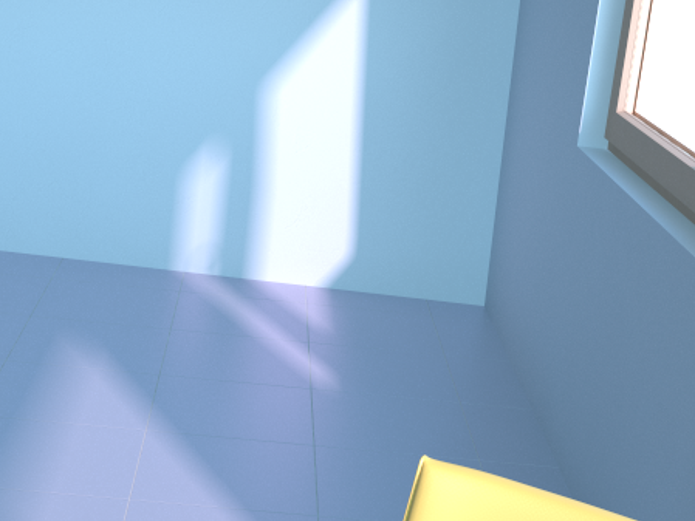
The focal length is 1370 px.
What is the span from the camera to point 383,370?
375 centimetres

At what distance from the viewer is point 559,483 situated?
10.4ft

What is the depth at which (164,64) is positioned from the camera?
4.25 m

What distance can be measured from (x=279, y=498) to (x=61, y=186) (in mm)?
1746

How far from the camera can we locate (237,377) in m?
3.57

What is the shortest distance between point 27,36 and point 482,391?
178 cm

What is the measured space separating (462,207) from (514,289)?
493 mm

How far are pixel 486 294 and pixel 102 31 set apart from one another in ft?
4.81

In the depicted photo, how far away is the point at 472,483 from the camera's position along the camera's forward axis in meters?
1.46

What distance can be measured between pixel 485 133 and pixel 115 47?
3.92 feet

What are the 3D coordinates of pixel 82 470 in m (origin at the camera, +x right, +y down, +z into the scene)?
(-0.56, 0.44, 2.95)

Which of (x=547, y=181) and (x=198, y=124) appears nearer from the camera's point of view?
(x=547, y=181)

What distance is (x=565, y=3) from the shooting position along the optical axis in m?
3.62

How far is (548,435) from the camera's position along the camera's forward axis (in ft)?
11.1

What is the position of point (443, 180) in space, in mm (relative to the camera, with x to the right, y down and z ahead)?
(305, -257, 4357)

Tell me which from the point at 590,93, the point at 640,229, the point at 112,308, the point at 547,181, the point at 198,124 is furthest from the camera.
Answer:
the point at 198,124

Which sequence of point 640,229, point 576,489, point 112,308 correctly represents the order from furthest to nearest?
point 112,308, point 576,489, point 640,229

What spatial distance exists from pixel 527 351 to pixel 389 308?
670 millimetres

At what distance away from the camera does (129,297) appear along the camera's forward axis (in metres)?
4.09

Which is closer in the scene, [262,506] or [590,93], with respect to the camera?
[262,506]

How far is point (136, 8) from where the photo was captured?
4.21 metres

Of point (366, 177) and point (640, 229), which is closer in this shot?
point (640, 229)

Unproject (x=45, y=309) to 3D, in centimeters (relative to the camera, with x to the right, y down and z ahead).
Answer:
(-85, 14, 390)
